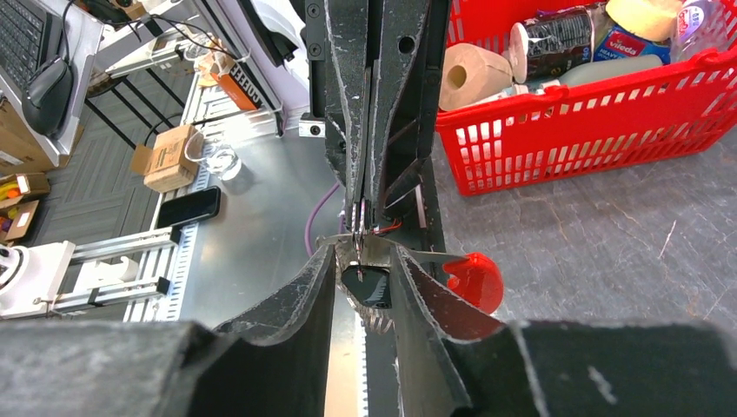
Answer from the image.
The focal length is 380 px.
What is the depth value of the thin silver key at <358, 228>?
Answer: Its depth is about 14.8 cm.
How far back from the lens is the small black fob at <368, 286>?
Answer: The small black fob at <368, 286> sits about 15.0 cm away.
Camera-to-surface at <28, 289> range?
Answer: Maybe 73.6 cm.
